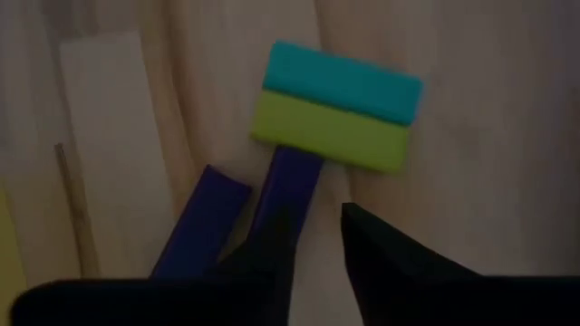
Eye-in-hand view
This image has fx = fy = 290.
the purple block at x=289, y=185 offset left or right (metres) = left: 0.011
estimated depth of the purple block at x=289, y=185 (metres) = 0.140
